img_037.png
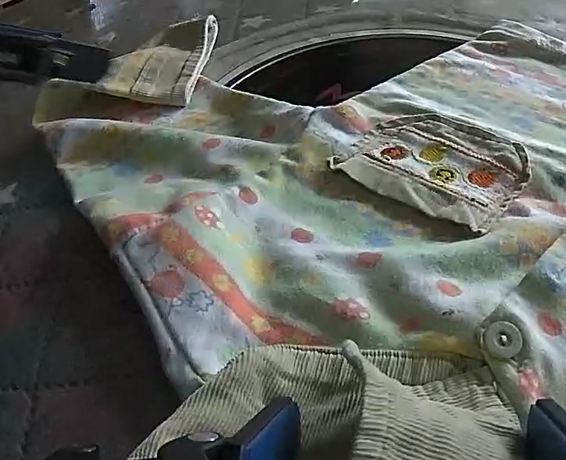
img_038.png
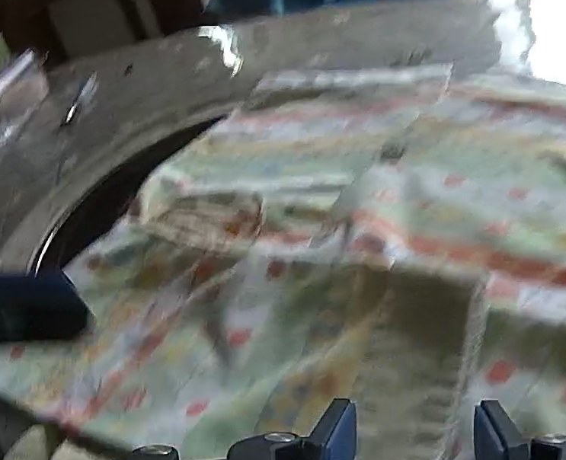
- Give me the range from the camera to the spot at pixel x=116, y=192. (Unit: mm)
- 410 millimetres
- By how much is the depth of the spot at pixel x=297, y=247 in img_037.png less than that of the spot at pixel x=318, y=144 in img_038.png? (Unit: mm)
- 126 millimetres
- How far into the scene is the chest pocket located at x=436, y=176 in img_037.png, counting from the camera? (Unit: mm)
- 250 millimetres
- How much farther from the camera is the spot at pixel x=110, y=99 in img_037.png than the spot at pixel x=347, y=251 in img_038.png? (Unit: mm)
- 98 millimetres
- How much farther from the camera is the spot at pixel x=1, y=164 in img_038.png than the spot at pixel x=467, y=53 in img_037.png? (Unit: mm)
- 223 millimetres
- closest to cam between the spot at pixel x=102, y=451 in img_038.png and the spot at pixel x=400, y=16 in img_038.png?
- the spot at pixel x=102, y=451 in img_038.png
